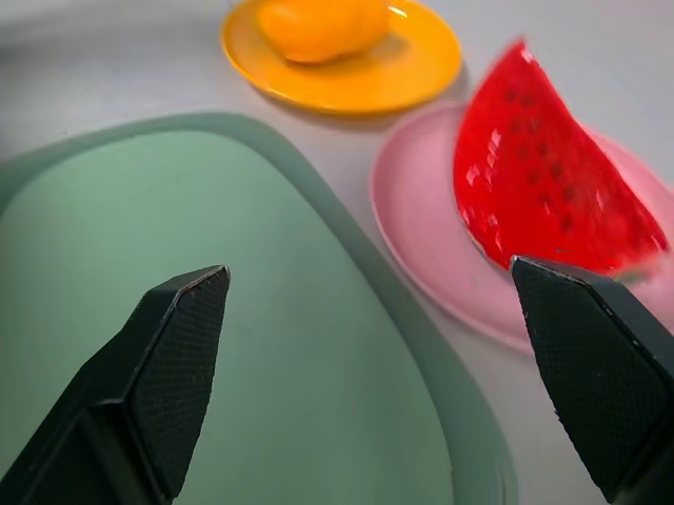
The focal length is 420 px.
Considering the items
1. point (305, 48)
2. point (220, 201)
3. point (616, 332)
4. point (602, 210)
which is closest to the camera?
point (616, 332)

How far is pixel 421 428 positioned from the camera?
17.5 centimetres

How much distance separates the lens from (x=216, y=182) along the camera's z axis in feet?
0.805

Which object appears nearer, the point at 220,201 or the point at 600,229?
the point at 600,229

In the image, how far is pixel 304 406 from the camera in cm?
17.4

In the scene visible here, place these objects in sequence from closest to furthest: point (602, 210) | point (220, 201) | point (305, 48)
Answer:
point (602, 210) < point (220, 201) < point (305, 48)

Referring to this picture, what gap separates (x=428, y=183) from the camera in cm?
26.3

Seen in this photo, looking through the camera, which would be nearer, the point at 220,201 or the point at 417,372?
the point at 417,372

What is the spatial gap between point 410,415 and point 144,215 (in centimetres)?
17.0

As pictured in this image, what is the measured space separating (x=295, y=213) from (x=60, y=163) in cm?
14.2

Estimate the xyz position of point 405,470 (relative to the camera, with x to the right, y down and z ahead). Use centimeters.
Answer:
(3.0, 8.7, 16.4)

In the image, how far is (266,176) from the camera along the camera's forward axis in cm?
25.3

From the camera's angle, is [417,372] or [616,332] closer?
[616,332]

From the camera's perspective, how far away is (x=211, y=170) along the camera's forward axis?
0.819 ft

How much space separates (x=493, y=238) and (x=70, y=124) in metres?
0.277

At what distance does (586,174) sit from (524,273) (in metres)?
0.129

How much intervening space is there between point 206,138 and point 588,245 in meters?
0.223

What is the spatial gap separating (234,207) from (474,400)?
15.9 centimetres

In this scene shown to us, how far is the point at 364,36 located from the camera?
0.311 meters

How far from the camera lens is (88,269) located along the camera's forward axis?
203 millimetres

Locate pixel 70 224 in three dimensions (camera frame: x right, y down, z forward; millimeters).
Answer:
(-138, -15, 218)

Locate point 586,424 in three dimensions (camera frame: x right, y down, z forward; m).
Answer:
(0.045, 0.031, 0.073)

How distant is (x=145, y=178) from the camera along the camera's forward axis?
0.791 feet
